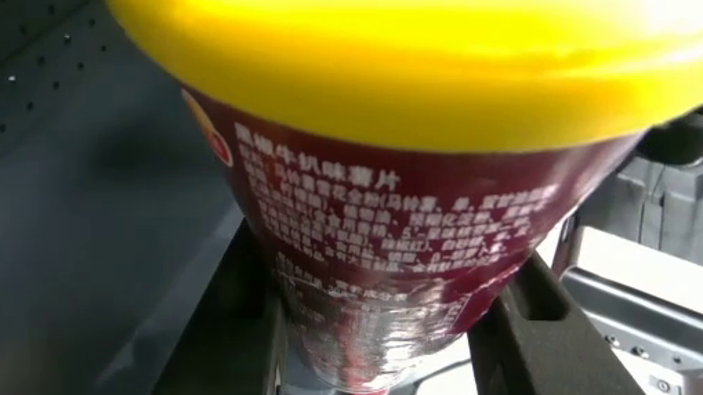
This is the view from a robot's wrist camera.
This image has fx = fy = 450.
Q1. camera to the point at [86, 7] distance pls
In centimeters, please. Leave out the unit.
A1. 33

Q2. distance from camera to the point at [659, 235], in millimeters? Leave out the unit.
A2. 477

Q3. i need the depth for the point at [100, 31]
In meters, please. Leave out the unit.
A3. 0.35

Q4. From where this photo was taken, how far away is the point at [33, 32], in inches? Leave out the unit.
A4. 12

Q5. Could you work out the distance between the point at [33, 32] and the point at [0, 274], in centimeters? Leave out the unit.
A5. 17

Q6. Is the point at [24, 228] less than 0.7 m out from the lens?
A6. Yes.

